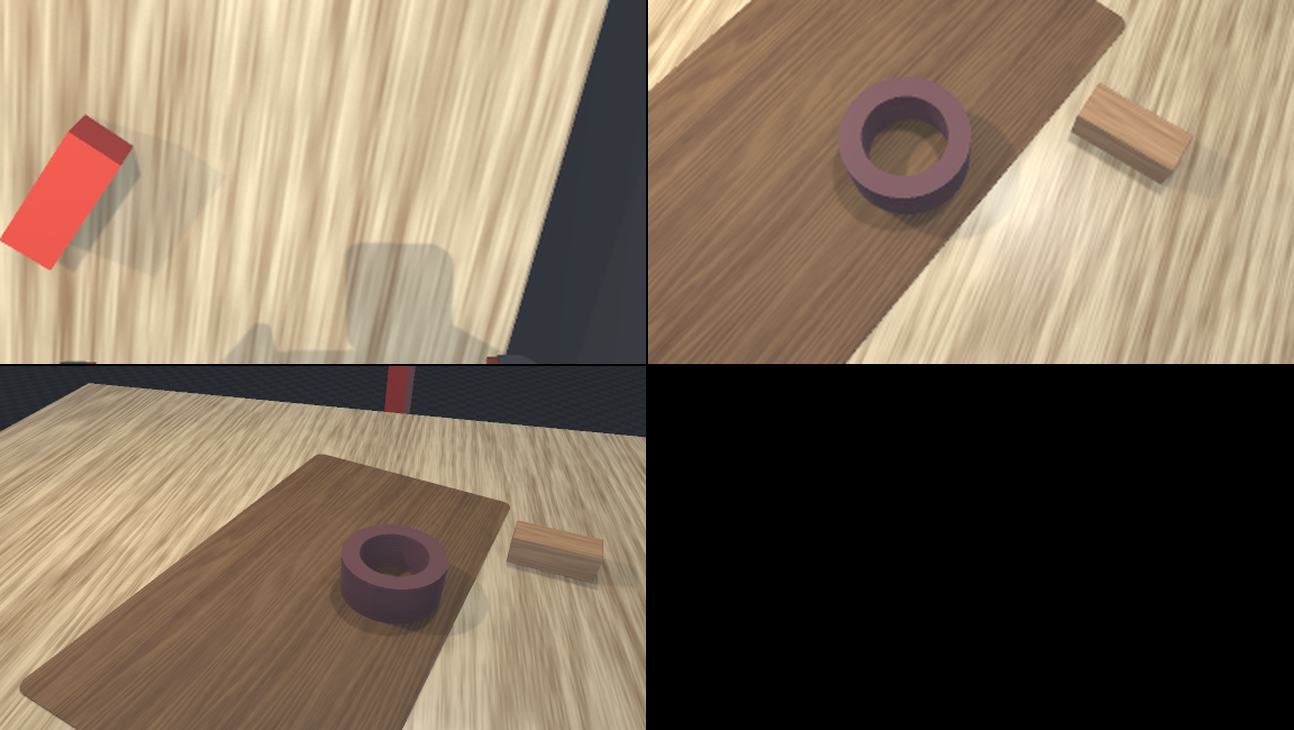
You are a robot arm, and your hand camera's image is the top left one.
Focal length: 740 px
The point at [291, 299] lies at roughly 33.3cm from the camera.
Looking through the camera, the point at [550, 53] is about 30.4cm away.
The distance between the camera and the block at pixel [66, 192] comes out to 28.2cm.
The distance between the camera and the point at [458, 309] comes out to 33.9cm.
